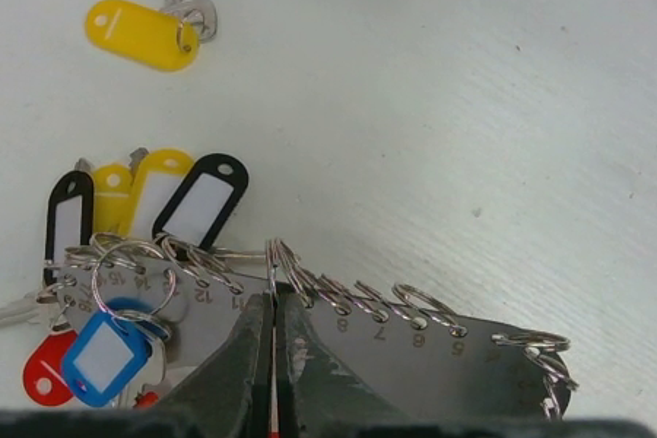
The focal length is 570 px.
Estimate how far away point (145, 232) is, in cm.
21.6
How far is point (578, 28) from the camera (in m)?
0.23
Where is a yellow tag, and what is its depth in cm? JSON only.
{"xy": [126, 28], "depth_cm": 22.8}
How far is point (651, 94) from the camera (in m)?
0.22
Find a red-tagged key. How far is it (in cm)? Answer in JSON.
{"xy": [45, 386], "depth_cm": 20.3}
